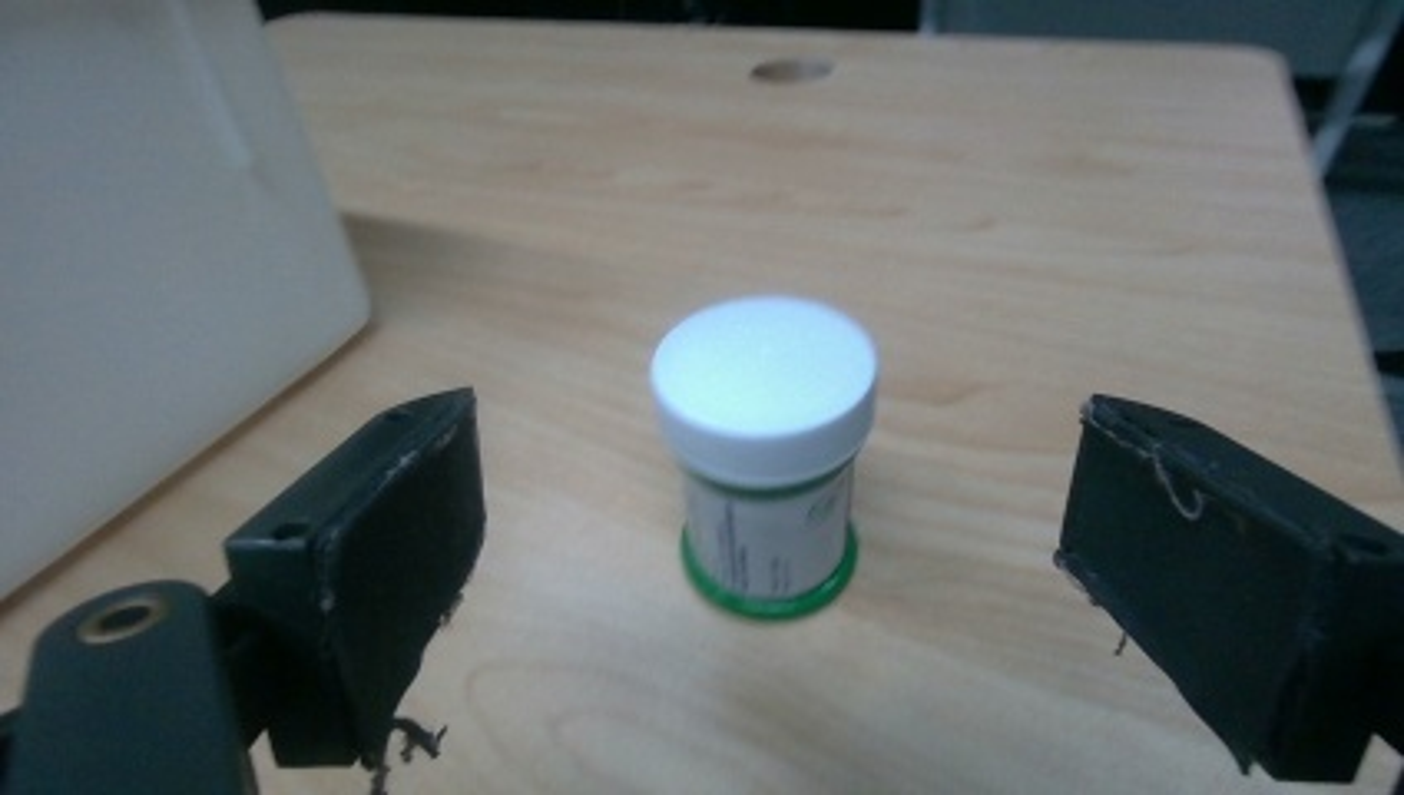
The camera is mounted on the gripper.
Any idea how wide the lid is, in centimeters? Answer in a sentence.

I'd put it at 3.7 cm.

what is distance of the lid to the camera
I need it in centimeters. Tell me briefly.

12.9 cm, roughly.

